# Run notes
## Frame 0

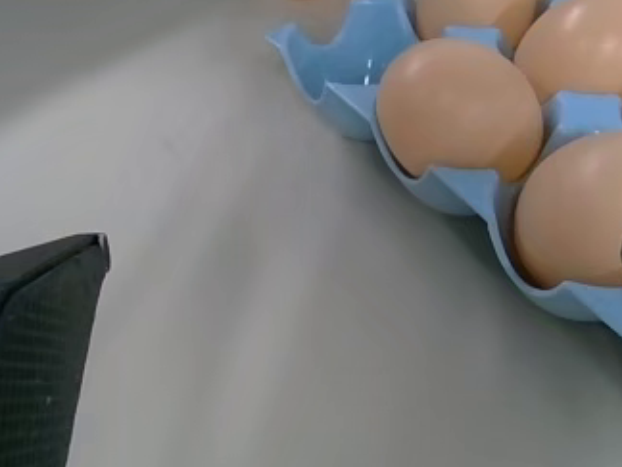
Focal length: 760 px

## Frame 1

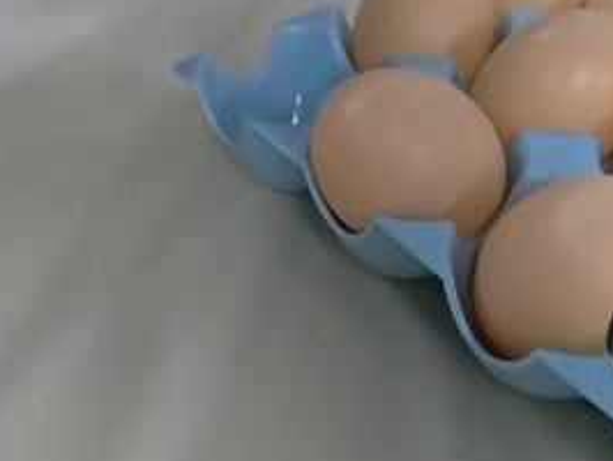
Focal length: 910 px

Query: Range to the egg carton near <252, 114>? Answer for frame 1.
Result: The picture puts the egg carton near <252, 114> at a depth of 25.8 cm.
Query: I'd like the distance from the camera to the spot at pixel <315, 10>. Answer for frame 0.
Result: In camera coordinates, the spot at pixel <315, 10> has a depth of 31.0 cm.
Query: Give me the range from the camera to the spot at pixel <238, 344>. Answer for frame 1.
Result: Relative to the camera, the spot at pixel <238, 344> sits at a depth of 21.3 cm.
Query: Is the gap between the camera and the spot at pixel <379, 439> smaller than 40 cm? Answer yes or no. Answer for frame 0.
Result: Yes
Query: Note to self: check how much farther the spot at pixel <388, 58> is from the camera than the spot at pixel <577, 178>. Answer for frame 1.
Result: Seen from the camera, the spot at pixel <388, 58> lies further off than the spot at pixel <577, 178> by about 7.2 cm.
